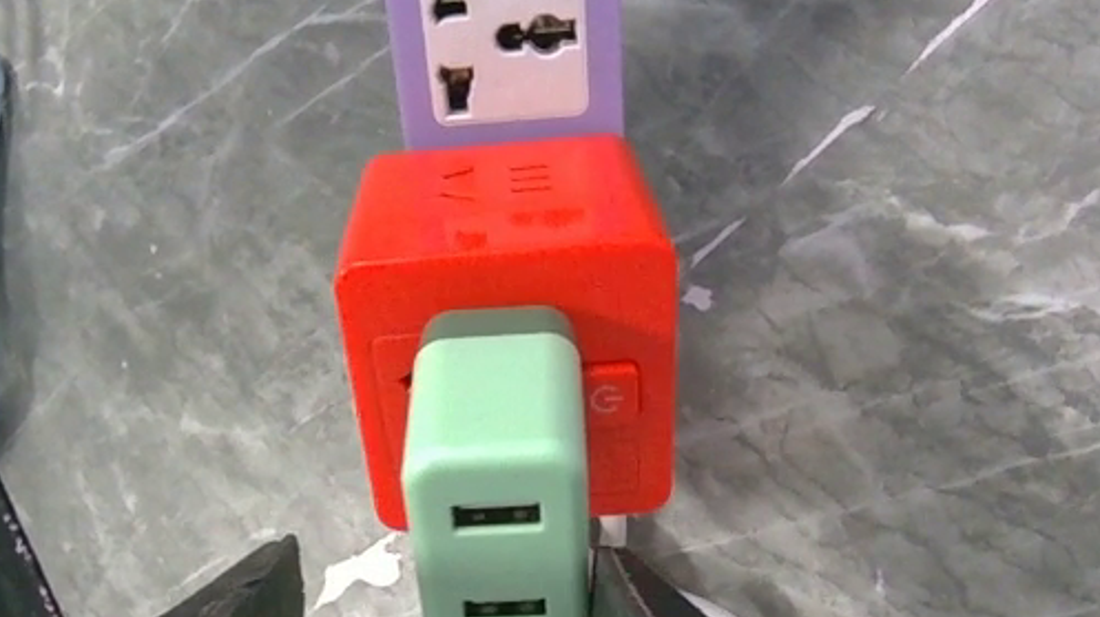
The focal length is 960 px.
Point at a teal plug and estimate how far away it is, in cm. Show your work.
Position in the image: (496, 474)
Edges: (404, 486), (587, 478)
Span in the image = √((587 - 404)² + (486 - 478)²) = 183 px
Physical span ≈ 2.6 cm
Distance = focal length · physical span / span in the image = 960 · 2.6 / 183 = 13.6 cm
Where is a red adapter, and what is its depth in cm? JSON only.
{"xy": [516, 224], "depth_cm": 17.0}
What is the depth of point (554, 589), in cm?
14.2
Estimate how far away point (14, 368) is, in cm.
39.1
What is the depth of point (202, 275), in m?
0.345
